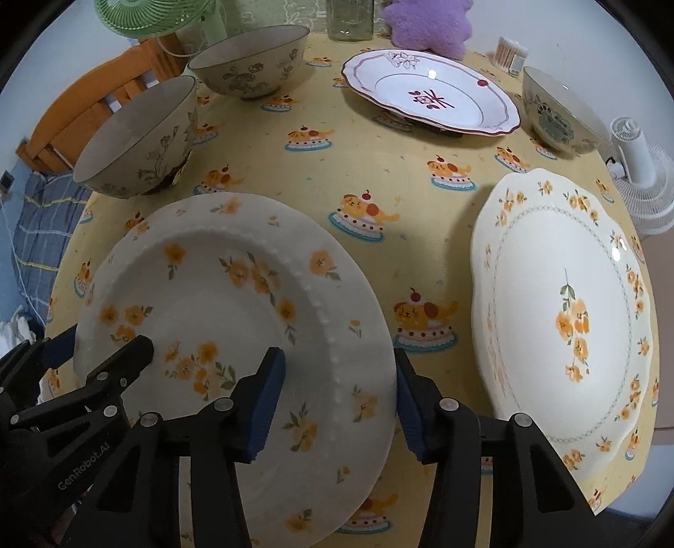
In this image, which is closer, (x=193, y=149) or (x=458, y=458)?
(x=458, y=458)

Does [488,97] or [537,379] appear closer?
[537,379]

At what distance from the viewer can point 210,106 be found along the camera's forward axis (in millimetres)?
221

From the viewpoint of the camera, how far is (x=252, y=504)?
0.091 meters

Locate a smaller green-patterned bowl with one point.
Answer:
(556, 110)

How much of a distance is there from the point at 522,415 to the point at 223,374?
140mm

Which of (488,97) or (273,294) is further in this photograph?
(488,97)

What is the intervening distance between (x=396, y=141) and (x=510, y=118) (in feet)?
0.395

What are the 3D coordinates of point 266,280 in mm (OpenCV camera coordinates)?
(-35, -4, 127)

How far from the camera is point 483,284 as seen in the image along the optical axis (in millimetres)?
109

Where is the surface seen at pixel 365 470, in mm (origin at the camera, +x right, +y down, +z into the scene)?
(12, 74, 87)

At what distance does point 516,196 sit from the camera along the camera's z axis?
0.431 ft

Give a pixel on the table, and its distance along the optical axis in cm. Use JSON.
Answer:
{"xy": [379, 169], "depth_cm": 17.3}

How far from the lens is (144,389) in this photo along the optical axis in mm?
122

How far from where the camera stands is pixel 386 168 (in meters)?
0.173

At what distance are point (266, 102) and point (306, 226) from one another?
19.5cm

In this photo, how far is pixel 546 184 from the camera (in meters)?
0.133

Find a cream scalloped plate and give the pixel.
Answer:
(565, 304)

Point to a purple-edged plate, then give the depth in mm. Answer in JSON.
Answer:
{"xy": [434, 93], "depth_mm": 204}

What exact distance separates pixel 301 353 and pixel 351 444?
1.84 inches

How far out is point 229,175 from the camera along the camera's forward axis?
0.179m
